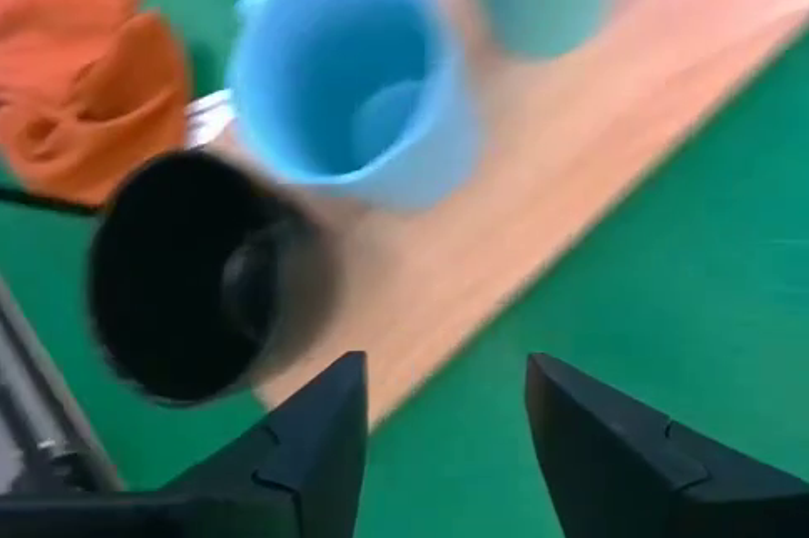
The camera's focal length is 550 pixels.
Pushing the teal cup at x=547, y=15 in a straight line until it touches the light blue mug at x=346, y=76: which way does the teal cup travel in the camera's view, left or right? -> left
Would sliding the teal cup a little rightward in the image bring it nearer to the light blue mug at x=346, y=76? -> no
